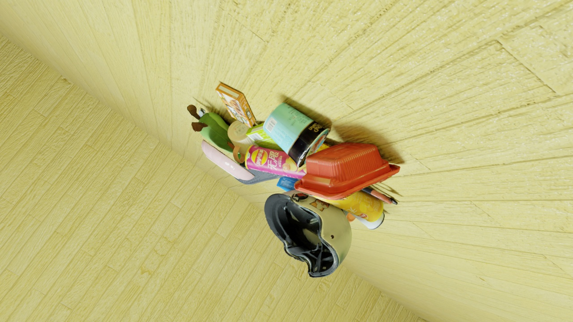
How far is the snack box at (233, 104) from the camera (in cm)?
110.1
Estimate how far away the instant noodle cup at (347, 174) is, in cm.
85.7
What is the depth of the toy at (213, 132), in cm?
134.9
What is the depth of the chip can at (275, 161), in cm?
114.6
